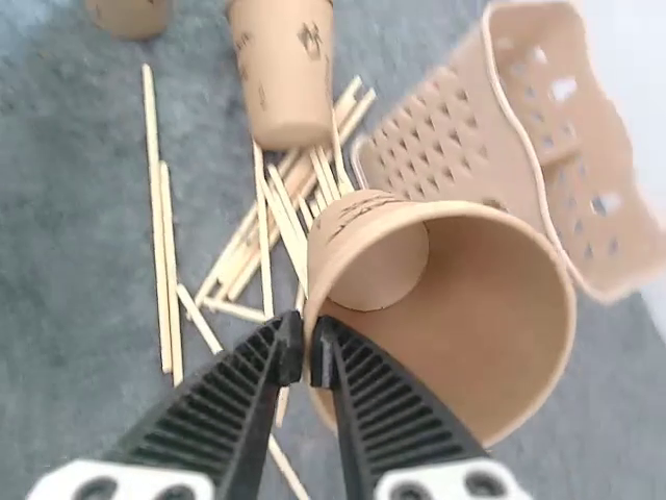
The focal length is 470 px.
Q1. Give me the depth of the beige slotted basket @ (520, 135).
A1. 21.7 cm

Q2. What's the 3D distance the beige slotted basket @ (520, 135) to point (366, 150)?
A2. 14.9 cm

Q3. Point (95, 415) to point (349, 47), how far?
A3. 31.7 cm

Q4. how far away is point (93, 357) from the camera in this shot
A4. 27.0 cm

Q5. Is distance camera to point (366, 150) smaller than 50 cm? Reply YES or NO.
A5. YES

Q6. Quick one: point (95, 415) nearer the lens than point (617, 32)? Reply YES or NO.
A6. YES

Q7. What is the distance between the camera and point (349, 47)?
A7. 38.1 cm

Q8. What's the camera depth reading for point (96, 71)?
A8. 30.0 cm

